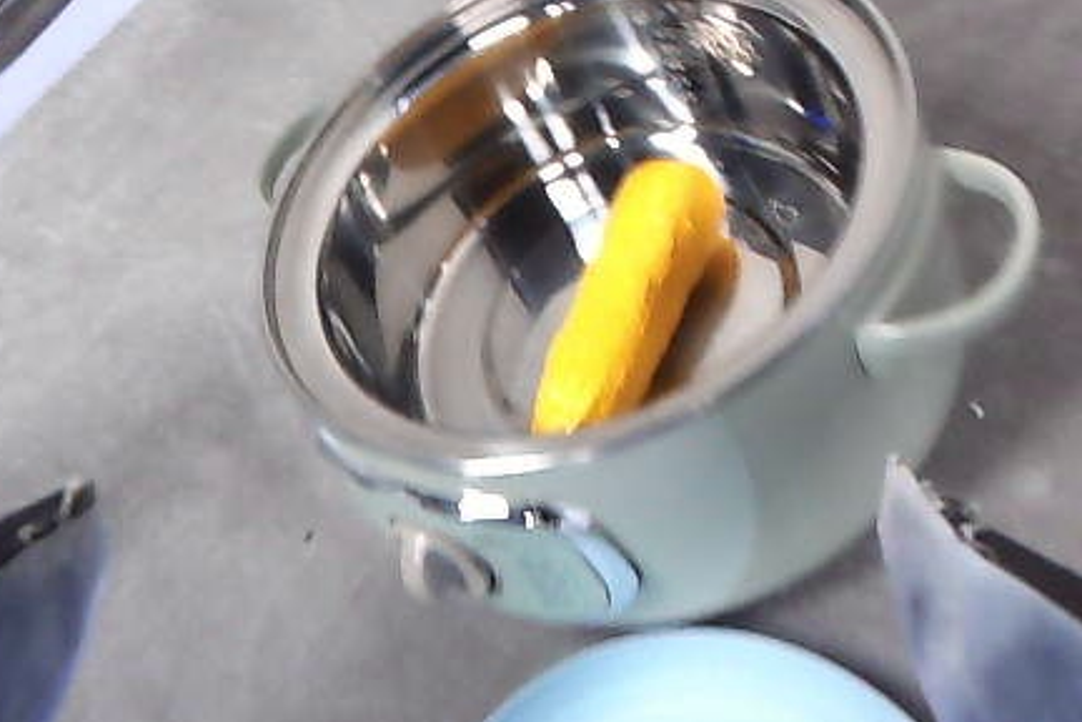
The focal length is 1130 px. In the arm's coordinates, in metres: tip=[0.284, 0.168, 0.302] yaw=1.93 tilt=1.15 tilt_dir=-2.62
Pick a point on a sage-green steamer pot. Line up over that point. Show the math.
Sage-green steamer pot: at (732, 500)
Spot straight below the gripper: below the image
Error right in the image: about 0.008 m
Error up in the image: about 0.117 m
Image right, in the arm's axes = (cos(yaw), sin(yaw)) = (cos(1.93), sin(1.93)) = (-0.352, 0.936)
Image up, in the arm's axes = (-sin(yaw), cos(yaw)) = (-0.936, -0.352)
Move = error right * image right + error up * image up = 0.008 * (-0.352, 0.936) + 0.117 * (-0.936, -0.352) = (-0.112, -0.034) m
Goal = tip + move = (0.284, 0.168) + (-0.112, -0.034) = (0.172, 0.134) m
Length of the move = sqrt((-0.112)^2 + (-0.034)^2) = 0.117 m
Lined up already (within 0.02 m)? 0.117 >= 0.02, so no
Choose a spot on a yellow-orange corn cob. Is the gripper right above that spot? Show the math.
Yellow-orange corn cob: at (629, 294)
Spot straight below the gripper: below the image
Error right in the image: about -0.017 m
Error up in the image: about 0.209 m
Image right, in the arm's axes = (cos(yaw), sin(yaw)) = (cos(1.93), sin(1.93)) = (-0.352, 0.936)
Image up, in the arm's axes = (-sin(yaw), cos(yaw)) = (-0.936, -0.352)
Move = error right * image right + error up * image up = -0.017 * (-0.352, 0.936) + 0.209 * (-0.936, -0.352) = (-0.190, -0.089) m
Goal = tip + move = (0.284, 0.168) + (-0.190, -0.089) = (0.094, 0.079) m
Length of the move = sqrt((-0.190)^2 + (-0.089)^2) = 0.210 m
Lined up (within 0.02 m)? 0.210 >= 0.02, so no
